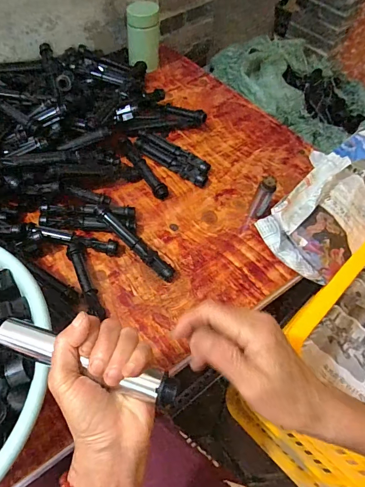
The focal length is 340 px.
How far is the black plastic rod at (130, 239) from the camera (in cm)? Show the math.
Edge pixels: (95, 207), (174, 278)
Physical span ≈ 14.9 cm
Span in pixels = √((174 - 95)² + (278 - 207)²) = 106 px
Depth = focal length · physical span / span in pixels = 340 · 14.9 / 106 = 47.8 cm
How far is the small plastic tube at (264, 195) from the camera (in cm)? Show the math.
Edge pixels: (271, 176), (253, 220)
Physical span ≈ 7.0 cm
Span in pixels = √((271 - 253)² + (220 - 176)²) = 48 px
Depth = focal length · physical span / span in pixels = 340 · 7.0 / 48 = 49.6 cm
